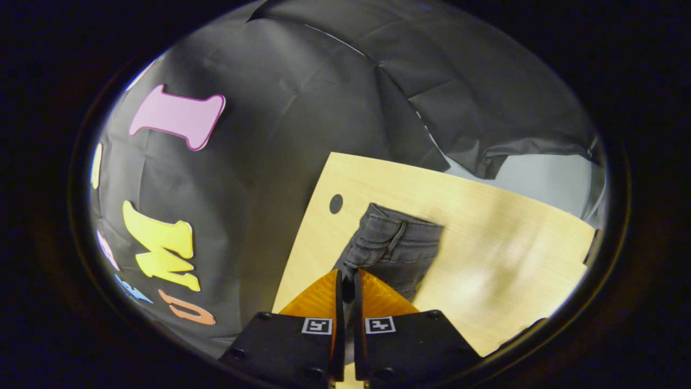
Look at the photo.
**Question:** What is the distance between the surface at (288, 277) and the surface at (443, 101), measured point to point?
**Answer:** 99.5 cm

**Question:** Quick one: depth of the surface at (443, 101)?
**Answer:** 53.0 cm

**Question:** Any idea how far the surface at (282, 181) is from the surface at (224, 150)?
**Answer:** 19.6 cm

